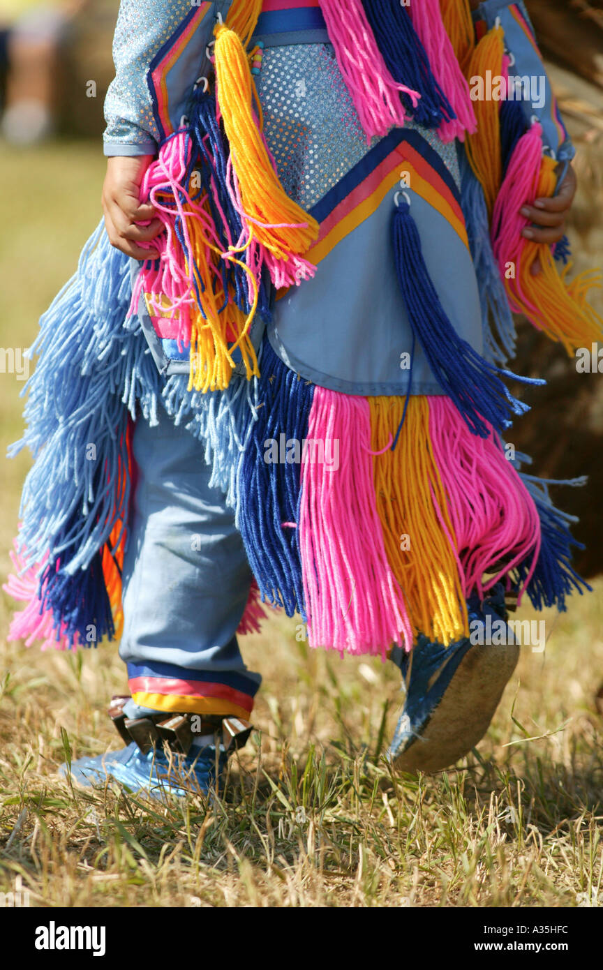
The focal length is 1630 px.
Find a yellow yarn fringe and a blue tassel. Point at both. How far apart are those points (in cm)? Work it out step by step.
Yellow yarn fringe: pixel (251, 147), depth: about 131.1 cm
Blue tassel: pixel (273, 485), depth: about 137.5 cm
Gap across the image: about 27.2 cm
Depth gap = 137.5 - 131.1 = 6.4 cm
Straight-line distance = sqrt(gap across the image^2 + depth gap^2) = sqrt(27.2^2 + 6.4^2) = 27.9 cm
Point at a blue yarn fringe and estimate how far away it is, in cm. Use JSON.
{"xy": [82, 435], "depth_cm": 147.0}
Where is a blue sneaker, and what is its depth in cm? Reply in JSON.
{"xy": [450, 693], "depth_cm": 143.7}
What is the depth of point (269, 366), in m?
1.376
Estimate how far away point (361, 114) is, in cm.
134.0
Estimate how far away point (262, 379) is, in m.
1.379
